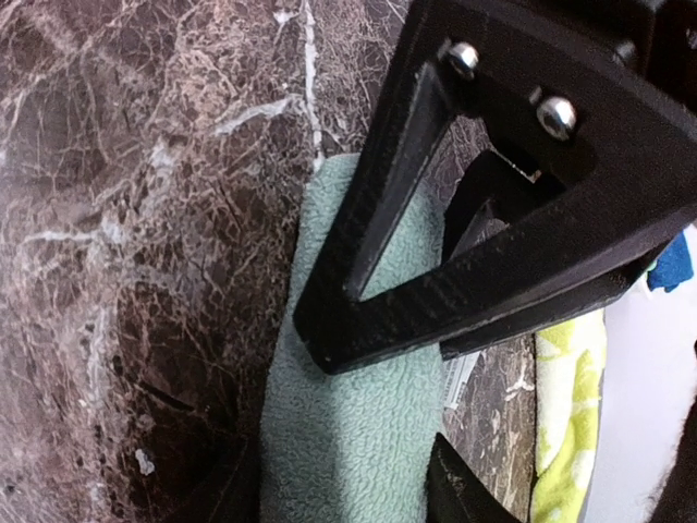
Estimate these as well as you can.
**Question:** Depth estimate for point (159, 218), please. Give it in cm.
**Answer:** Maybe 9.4 centimeters.

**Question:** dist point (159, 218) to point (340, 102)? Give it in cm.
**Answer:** 8.8 centimeters or so.

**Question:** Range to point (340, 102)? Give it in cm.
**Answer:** 14.3 centimeters or so.

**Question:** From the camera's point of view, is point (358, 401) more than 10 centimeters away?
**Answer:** Nope.

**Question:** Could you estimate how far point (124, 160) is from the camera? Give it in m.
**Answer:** It's 0.088 meters away.

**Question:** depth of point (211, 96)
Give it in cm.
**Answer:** 10.7 centimeters from the camera.

